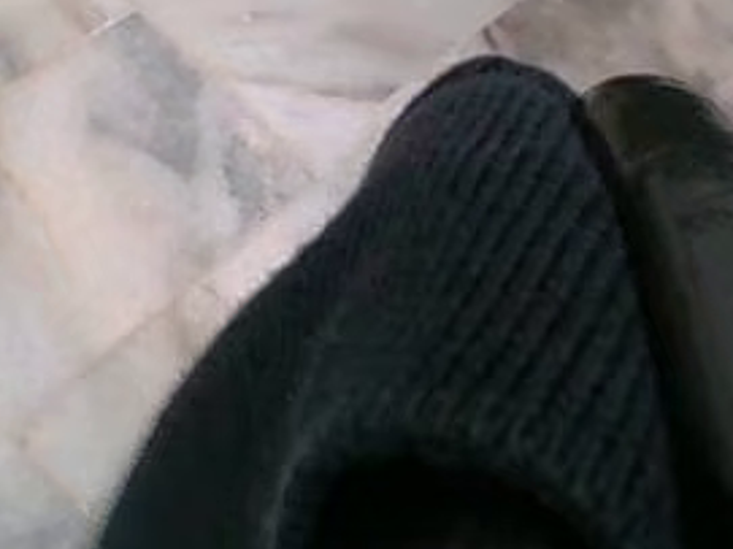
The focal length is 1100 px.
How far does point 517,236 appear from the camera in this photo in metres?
0.065

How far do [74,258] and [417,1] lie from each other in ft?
1.446

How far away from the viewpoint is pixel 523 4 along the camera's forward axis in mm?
1147

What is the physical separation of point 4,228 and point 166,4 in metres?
0.282

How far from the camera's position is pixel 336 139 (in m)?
1.040

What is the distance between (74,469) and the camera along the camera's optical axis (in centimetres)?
88.6

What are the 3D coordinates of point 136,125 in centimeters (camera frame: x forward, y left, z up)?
(101.8, 21.1, 13.8)

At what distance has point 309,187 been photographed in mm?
1014

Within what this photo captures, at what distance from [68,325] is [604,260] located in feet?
2.967

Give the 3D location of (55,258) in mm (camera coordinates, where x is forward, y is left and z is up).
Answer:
(952, 264, 16)

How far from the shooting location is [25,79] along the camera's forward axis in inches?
40.18

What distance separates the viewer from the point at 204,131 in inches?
40.35

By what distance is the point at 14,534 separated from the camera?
0.863 meters

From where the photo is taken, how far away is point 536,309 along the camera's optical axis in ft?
0.206

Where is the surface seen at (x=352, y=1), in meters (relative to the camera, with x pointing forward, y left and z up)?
(1.116, 0.013, 0.281)
